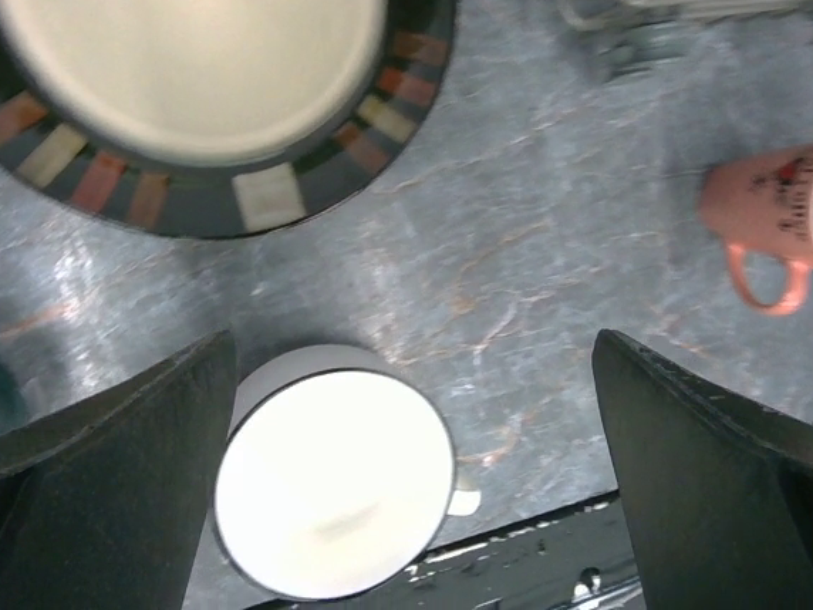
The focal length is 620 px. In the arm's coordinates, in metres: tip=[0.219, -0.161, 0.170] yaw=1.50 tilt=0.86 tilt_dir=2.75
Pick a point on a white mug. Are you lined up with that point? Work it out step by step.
White mug: at (340, 489)
Where the gripper would land if lowered straight down: (303, 284)
Offset right in the image: about 0.006 m
Offset up in the image: about -0.085 m
Image right, in the arm's axes = (cos(yaw), sin(yaw)) = (cos(1.50), sin(1.50)) = (0.071, 0.997)
Image up, in the arm's axes = (-sin(yaw), cos(yaw)) = (-0.997, 0.071)
Move = offset right * image right + offset up * image up = 0.006 * (0.071, 0.997) + (-0.085) * (-0.997, 0.071) = (0.085, 0.000) m
Target = tip + move = (0.219, -0.161) + (0.085, 0.000) = (0.304, -0.161) m
Length of the move = sqrt(0.085^2 + 0.000^2) = 0.085 m
Lined up (within 0.02 m)? 0.085 >= 0.02, so no
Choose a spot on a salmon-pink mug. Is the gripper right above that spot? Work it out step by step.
Salmon-pink mug: at (809, 204)
Where the gripper would land if lowered straight down: (303, 284)
Offset right in the image: about 0.234 m
Offset up in the image: about 0.039 m
Image right, in the arm's axes = (cos(yaw), sin(yaw)) = (cos(1.50), sin(1.50)) = (0.071, 0.997)
Image up, in the arm's axes = (-sin(yaw), cos(yaw)) = (-0.997, 0.071)
Move = offset right * image right + offset up * image up = 0.234 * (0.071, 0.997) + 0.039 * (-0.997, 0.071) = (-0.022, 0.236) m
Target = tip + move = (0.219, -0.161) + (-0.022, 0.236) = (0.197, 0.075) m
Length of the move = sqrt((-0.022)^2 + 0.236^2) = 0.237 m
Lined up (within 0.02 m)? 0.237 >= 0.02, so no
